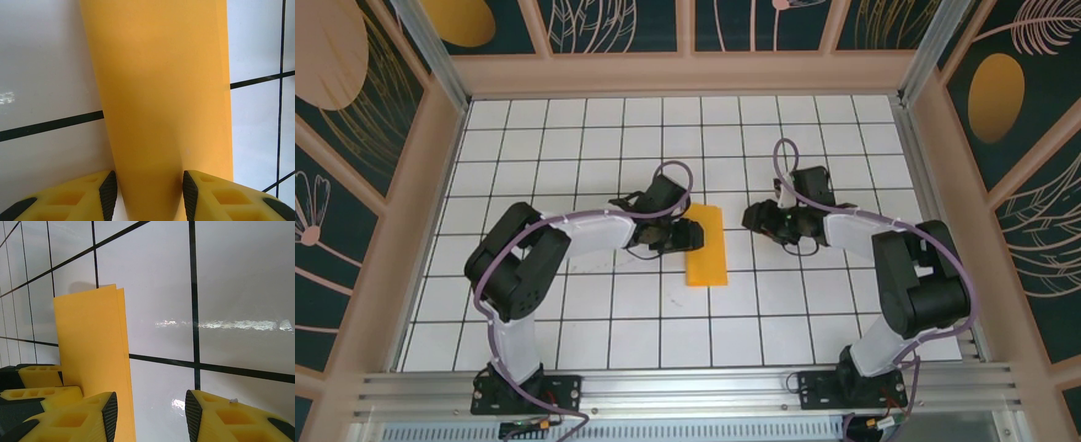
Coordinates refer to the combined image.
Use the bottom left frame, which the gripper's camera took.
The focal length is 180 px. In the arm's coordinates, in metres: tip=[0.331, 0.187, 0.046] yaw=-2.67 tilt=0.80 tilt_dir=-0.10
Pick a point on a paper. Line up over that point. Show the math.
Paper: at (89, 341)
Spot straight below the gripper: (187, 382)
Gap right in the picture ≈ -0.101 m
Gap up in the picture ≈ 0.024 m
Picture right, in the arm's axes = (cos(yaw), sin(yaw)) = (cos(-2.67), sin(-2.67)) = (-0.891, -0.454)
Picture up, in the arm's axes = (-sin(yaw), cos(yaw)) = (0.454, -0.891)
Move = gap right · picture right + gap up · picture up = -0.101 · (-0.891, -0.454) + 0.024 · (0.454, -0.891) = (0.101, 0.024) m
Goal = tip + move = (0.331, 0.187) + (0.101, 0.024) = (0.432, 0.211) m
Length of the move = √(0.101² + 0.024²) = 0.104 m
Already lined up (within 0.02 m)? 0.104 ≥ 0.02, so no
